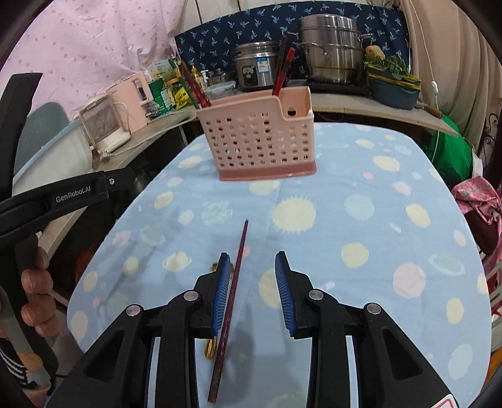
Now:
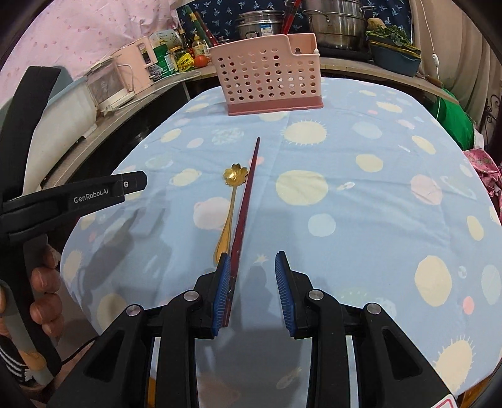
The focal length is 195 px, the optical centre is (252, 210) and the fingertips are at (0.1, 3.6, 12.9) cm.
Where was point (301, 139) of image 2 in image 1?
[289, 225]
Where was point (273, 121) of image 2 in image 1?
[263, 195]
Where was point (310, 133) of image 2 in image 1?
[299, 216]
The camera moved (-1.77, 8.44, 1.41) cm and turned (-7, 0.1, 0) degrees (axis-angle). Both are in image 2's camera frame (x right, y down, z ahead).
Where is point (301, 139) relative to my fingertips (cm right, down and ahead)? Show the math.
Match in image 1: (289, 225)
Lens distortion: too large to triangulate
Estimated depth ~ 24.7 cm
Right of the camera ~ 6.8 cm
Down from the camera ~ -9.7 cm
Offset = (right, down, depth) - fingertips = (6.8, -9.7, 24.7) - (0.1, 3.6, 12.9) = (6.7, -13.3, 11.8) cm
Between the fingers? no
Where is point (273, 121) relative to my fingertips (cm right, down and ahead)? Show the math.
Match in image 1: (263, 195)
Lens distortion: too large to triangulate
Estimated depth ~ 29.3 cm
Right of the camera ~ 3.5 cm
Down from the camera ~ -14.6 cm
Offset = (right, down, depth) - fingertips = (3.5, -14.6, 29.3) - (0.1, 3.6, 12.9) = (3.4, -18.2, 16.4) cm
Between the fingers? no
